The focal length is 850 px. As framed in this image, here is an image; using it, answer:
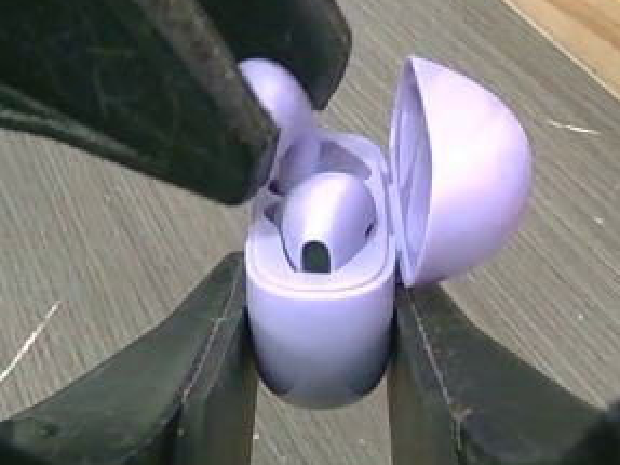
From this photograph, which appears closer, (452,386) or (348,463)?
(452,386)

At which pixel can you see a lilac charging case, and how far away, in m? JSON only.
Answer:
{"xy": [320, 331], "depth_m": 0.109}

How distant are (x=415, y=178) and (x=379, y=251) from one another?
1.2cm

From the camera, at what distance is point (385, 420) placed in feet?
0.98

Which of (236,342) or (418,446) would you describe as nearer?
(418,446)

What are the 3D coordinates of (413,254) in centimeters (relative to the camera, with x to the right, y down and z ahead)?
(1.4, 0.3, 11.2)

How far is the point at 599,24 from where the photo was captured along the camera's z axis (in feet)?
1.33

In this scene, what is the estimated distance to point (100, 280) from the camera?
13.68 inches

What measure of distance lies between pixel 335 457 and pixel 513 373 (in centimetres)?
20.7

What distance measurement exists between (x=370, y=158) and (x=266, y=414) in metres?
0.19

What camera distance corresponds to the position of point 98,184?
385 millimetres

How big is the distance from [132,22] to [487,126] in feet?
0.15

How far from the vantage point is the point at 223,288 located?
0.415ft

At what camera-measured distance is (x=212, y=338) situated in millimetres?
105

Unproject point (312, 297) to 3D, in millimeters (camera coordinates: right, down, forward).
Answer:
(0, 8, 107)

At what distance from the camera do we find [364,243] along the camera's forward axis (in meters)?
0.11

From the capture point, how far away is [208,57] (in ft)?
0.32

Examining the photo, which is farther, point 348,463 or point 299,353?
point 348,463
